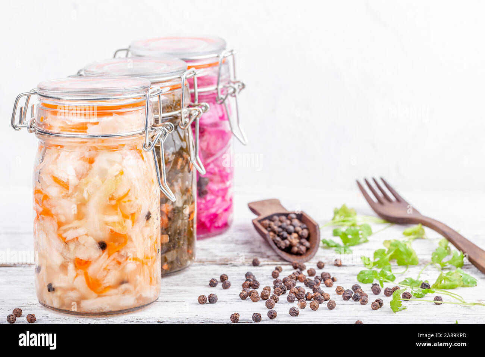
### The white sauerkraut jar at [95, 193] — how wide is it in reality? (Unit: mm) Just the number.
80

### For this image, determine the depth of the metal bail closure at [157, 139]. (Unit: mm) Just the number.
534

### Find the true width of the wooden scoop. (Unit: mm) Just the number.
32

### If you measured the white sauerkraut jar at [95, 193] with a tape, what would you get along its longest side? (Unit: mm) Just the number.
138

### Let me know the length of the glass lid at [94, 87]. (Unit: mm) Just the number.
65

